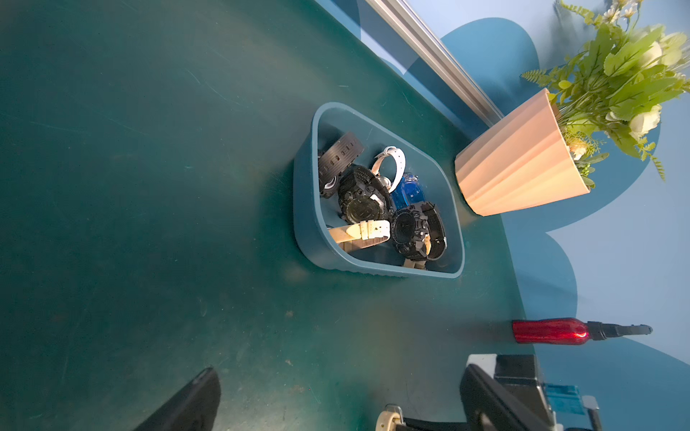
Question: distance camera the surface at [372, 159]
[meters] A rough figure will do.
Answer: 0.32 m

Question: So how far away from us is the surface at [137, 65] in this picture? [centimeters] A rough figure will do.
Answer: 20 cm

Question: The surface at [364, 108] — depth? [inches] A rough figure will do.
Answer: 15 in

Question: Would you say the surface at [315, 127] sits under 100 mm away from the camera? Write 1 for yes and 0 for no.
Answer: 0

